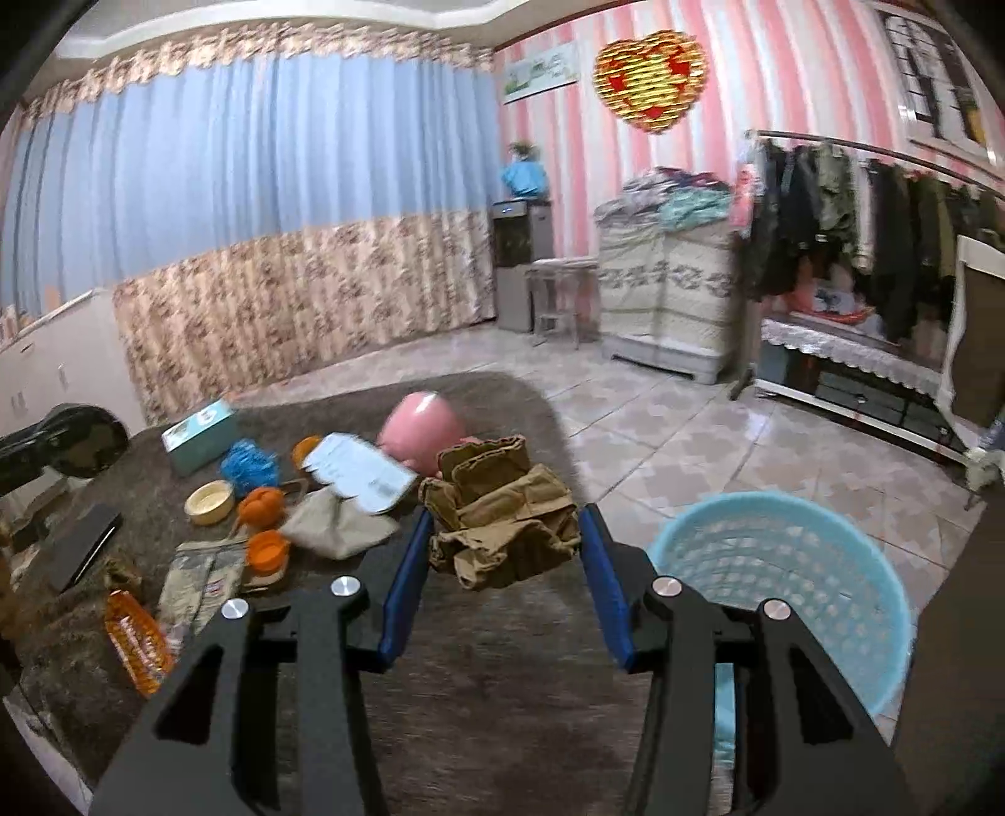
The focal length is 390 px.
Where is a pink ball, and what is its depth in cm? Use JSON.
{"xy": [421, 434], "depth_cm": 34.9}
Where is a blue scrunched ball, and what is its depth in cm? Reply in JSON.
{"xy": [249, 468], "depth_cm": 34.2}
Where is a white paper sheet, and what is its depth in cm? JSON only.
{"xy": [362, 474], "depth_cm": 32.5}
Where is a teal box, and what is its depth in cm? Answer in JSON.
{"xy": [201, 437], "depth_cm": 39.5}
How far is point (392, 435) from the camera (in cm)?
35.0
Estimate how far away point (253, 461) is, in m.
0.353
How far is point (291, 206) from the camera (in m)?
1.933
